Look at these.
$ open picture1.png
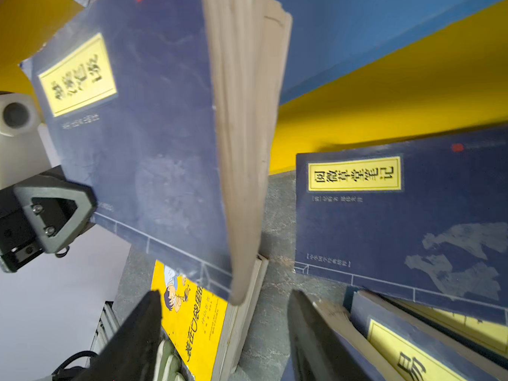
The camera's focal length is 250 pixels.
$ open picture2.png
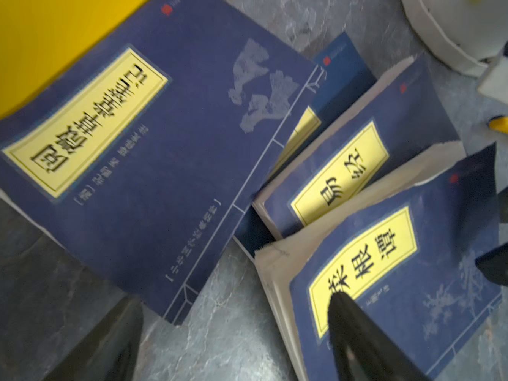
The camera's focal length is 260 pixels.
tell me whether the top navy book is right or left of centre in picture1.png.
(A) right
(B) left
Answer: B
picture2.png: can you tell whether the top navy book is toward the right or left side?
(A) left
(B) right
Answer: A
